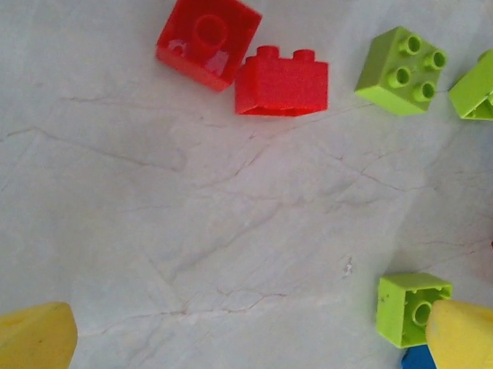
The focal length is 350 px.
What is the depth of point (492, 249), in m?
0.221
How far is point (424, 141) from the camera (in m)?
0.197
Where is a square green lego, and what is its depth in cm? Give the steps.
Pixel: (402, 65)
Endpoints: (367, 54), (435, 89)
Size in pixels = sqrt((435 - 367)^2 + (89 - 54)^2) = 76 px
Actual size ≈ 3.7 cm
Distance = focal length * actual size / size in pixels = 350 * 3.7 / 76 = 17.0 cm
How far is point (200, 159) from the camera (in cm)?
16.1
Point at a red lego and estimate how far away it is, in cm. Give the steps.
Pixel: (208, 33)
Endpoints: (171, 15), (246, 51)
Size in pixels = sqrt((246 - 171)^2 + (51 - 15)^2) = 83 px
Actual size ≈ 3.1 cm
Distance = focal length * actual size / size in pixels = 350 * 3.1 / 83 = 13.1 cm
